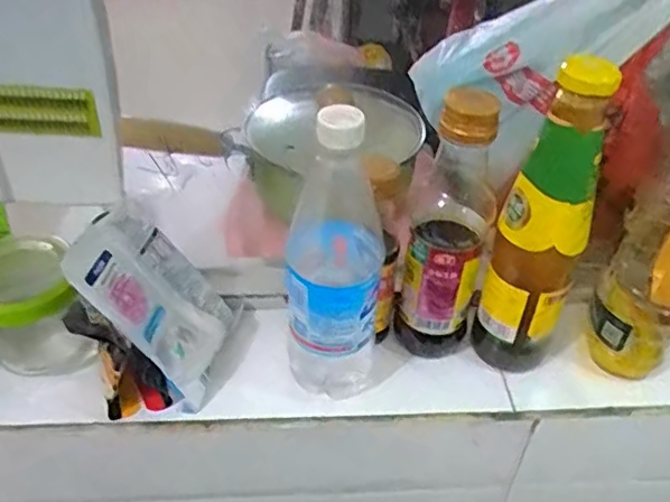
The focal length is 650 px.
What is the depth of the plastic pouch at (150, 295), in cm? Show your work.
Endpoints: (69, 246), (207, 399)
Actual size ≈ 17.0 cm
Size in pixels = √((207 − 69)² + (399 − 246)²) = 206 px
Distance = focal length × actual size / size in pixels = 650 × 17.0 / 206 = 53.6 cm
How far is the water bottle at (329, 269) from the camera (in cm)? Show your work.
Endpoints: (335, 105), (335, 398)
Actual size ≈ 21.5 cm
Size in pixels = 398 − 105 = 293 px
Distance = focal length × actual size / size in pixels = 650 × 21.5 / 293 = 47.7 cm
